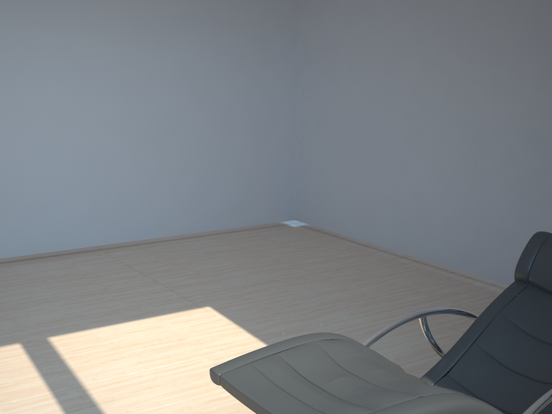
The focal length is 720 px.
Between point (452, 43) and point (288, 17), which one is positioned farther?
point (288, 17)

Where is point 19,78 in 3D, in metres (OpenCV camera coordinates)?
(-2.18, -1.10, 5.98)

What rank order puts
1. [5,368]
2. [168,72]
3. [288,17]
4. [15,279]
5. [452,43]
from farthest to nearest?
[288,17] > [168,72] > [452,43] > [15,279] > [5,368]

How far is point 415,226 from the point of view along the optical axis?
21.6 ft

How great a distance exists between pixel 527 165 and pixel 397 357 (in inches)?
81.3

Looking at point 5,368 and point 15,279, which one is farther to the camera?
point 15,279

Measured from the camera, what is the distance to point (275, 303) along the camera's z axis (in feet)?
17.5

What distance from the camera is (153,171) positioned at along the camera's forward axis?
689 cm

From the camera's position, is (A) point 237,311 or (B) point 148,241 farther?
(B) point 148,241

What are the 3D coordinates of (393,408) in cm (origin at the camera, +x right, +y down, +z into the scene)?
(36, 61, 221)

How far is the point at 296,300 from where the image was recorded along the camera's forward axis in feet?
17.8

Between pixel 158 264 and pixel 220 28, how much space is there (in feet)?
8.01

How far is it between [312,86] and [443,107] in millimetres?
1760

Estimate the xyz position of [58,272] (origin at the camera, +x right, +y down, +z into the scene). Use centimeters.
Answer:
(-183, 55, 592)

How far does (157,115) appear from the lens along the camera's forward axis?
6.81 metres

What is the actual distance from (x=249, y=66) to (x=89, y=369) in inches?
162

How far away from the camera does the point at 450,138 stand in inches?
243

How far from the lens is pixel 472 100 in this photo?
5.96m

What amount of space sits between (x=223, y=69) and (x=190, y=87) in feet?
1.38

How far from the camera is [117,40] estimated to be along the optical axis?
6.44m

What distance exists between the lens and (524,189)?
18.5 ft

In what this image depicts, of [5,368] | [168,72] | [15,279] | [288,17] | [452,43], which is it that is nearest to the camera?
[5,368]

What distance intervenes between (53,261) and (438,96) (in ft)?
11.9
